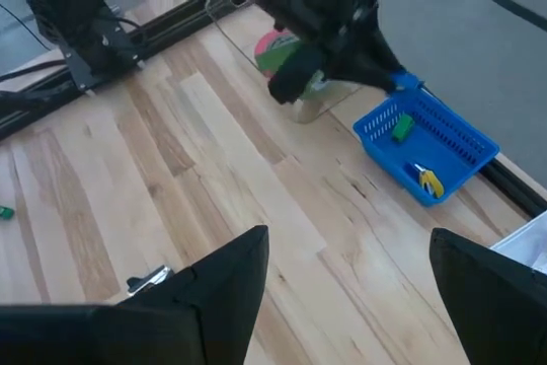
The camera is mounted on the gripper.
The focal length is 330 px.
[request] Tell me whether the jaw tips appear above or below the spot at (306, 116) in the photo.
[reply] Below.
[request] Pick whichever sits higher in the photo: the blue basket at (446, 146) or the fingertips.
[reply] The blue basket at (446, 146).
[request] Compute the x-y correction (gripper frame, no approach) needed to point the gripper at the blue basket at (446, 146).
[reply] Right by 0.169 m, down by 0.059 m.
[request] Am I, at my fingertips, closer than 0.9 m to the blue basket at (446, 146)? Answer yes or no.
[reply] Yes.
